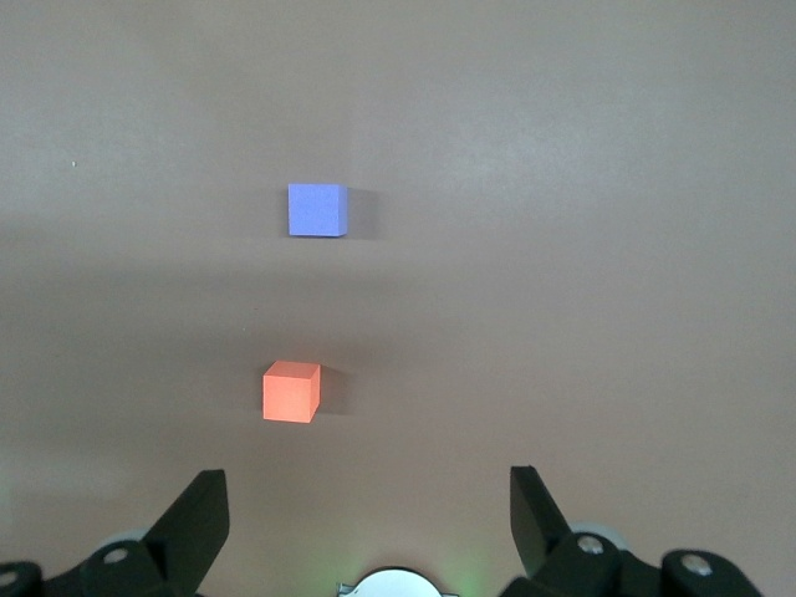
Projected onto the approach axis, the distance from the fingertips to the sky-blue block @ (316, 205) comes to 41.2 cm.
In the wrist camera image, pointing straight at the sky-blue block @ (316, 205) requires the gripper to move up.
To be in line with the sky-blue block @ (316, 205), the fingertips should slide 8.3 cm to the left.
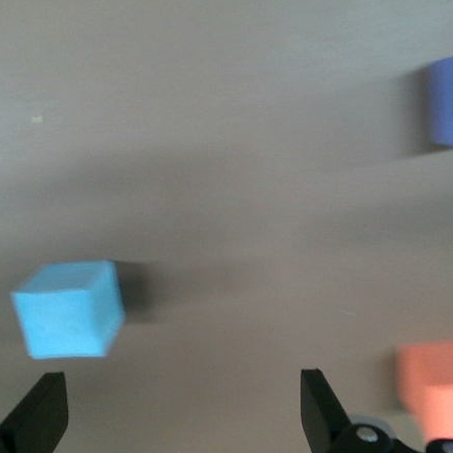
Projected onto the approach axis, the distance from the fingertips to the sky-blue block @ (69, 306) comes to 13.9 cm.
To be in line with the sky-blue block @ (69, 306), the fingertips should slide 9.5 cm to the left.
